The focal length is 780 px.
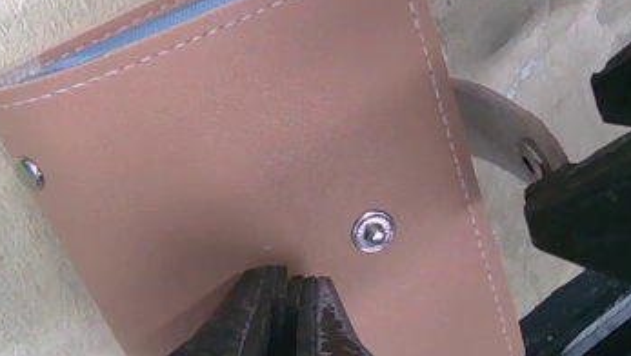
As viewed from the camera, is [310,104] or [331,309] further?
[310,104]

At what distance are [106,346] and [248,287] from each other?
54mm

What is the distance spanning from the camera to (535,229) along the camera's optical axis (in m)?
0.14

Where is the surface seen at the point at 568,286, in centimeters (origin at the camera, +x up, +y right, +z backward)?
(-3.1, 7.3, -22.3)

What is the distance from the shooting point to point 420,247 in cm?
15.8

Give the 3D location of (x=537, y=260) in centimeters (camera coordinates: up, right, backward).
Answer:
(-2.3, 6.1, -21.3)

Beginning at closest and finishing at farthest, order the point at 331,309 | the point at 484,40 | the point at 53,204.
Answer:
the point at 331,309, the point at 53,204, the point at 484,40

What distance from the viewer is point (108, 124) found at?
0.432 ft

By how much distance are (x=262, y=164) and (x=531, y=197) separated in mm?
49

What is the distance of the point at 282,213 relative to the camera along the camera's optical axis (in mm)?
146

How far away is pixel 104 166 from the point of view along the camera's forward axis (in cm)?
13.5

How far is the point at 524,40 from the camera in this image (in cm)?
19.1

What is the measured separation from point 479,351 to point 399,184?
1.78 inches

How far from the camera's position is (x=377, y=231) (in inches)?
6.04

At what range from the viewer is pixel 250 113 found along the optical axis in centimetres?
13.8

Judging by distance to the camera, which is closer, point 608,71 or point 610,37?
point 608,71

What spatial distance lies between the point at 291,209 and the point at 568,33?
95mm

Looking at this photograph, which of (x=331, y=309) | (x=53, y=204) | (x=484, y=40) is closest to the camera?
(x=331, y=309)

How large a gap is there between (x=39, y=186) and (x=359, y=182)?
0.06 m

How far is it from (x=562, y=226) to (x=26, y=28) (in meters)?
0.10

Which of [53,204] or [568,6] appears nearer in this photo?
[53,204]

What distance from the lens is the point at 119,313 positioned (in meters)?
0.15

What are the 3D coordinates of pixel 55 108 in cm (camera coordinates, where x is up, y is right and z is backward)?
(1.2, -4.3, -13.0)
